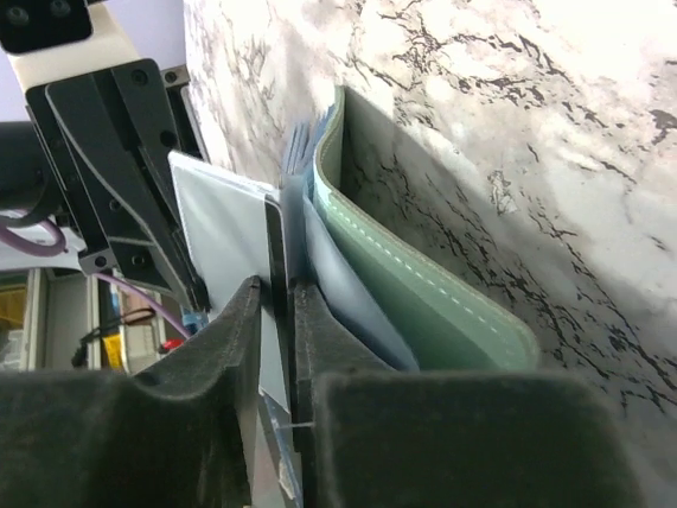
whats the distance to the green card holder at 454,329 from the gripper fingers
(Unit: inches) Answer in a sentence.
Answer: The Euclidean distance from the gripper fingertips to the green card holder at 454,329 is 2.4 inches.
